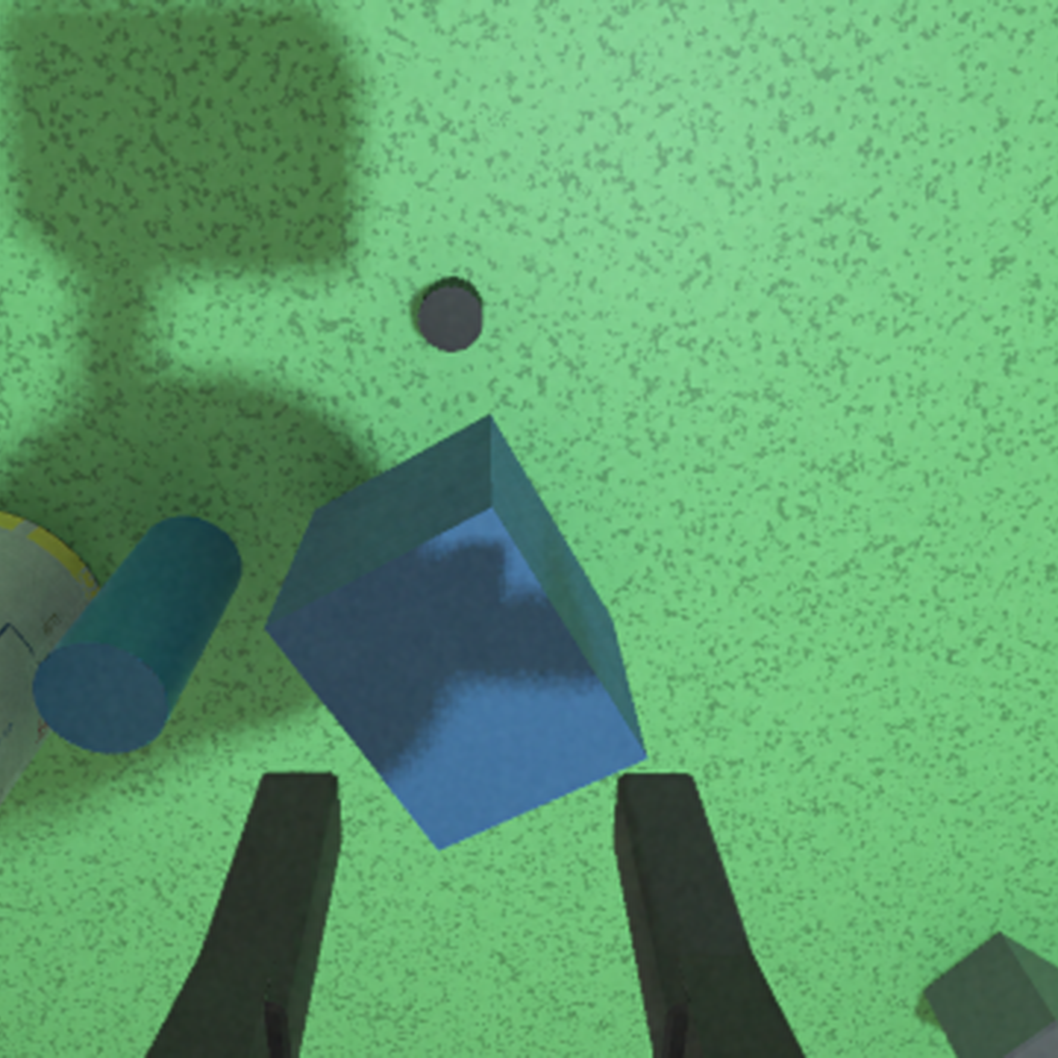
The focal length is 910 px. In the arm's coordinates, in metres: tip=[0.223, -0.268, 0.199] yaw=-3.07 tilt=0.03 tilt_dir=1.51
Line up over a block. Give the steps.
Block: pixel (459, 639)
Spot straight below the gripper: (481, 410)
Gap right in the picture ≈ -0.004 m
Gap up in the picture ≈ -0.033 m
Picture right, in the arm's axes = (cos(yaw), sin(yaw)) = (cos(-3.07), sin(-3.07)) = (-0.997, -0.072)
Picture up, in the arm's axes = (-sin(yaw), cos(yaw)) = (0.072, -0.997)
Move = gap right × picture right + gap up × picture up = -0.004 × (-0.997, -0.072) + (-0.033) × (0.072, -0.997) = (0.002, 0.033) m
Target = tip + move = (0.223, -0.268) + (0.002, 0.033) = (0.225, -0.235) m
Distance to move = √(0.002² + 0.033²) = 0.033 m
Already lined up (within 0.02 m)? 0.033 ≥ 0.02, so no
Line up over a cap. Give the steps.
Cap: pixel (451, 315)
Spot straight below the gripper: (481, 410)
Gap right in the picture ≈ -0.008 m
Gap up in the picture ≈ 0.029 m
Picture right, in the arm's axes = (cos(yaw), sin(yaw)) = (cos(-3.07), sin(-3.07)) = (-0.997, -0.072)
Picture up, in the arm's axes = (-sin(yaw), cos(yaw)) = (0.072, -0.997)
Move = gap right × picture right + gap up × picture up = -0.008 × (-0.997, -0.072) + 0.029 × (0.072, -0.997) = (0.010, -0.028) m
Target = tip + move = (0.223, -0.268) + (0.010, -0.028) = (0.233, -0.296) m
Distance to move = √(0.010² + (-0.028)²) = 0.030 m
Already lined up (within 0.02 m)? 0.030 ≥ 0.02, so no
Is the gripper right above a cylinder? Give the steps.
Cylinder: pixel (139, 639)
Spot straight below the gripper: (481, 410)
Gap right in the picture ≈ -0.077 m
Gap up in the picture ≈ -0.035 m
Picture right, in the arm's axes = (cos(yaw), sin(yaw)) = (cos(-3.07), sin(-3.07)) = (-0.997, -0.072)
Picture up, in the arm's axes = (-sin(yaw), cos(yaw)) = (0.072, -0.997)
Move = gap right × picture right + gap up × picture up = -0.077 × (-0.997, -0.072) + (-0.035) × (0.072, -0.997) = (0.074, 0.040) m
Target = tip + move = (0.223, -0.268) + (0.074, 0.040) = (0.297, -0.228) m
Distance to move = √(0.074² + 0.040²) = 0.084 m
Lined up (within 0.02 m)? 0.084 ≥ 0.02, so no
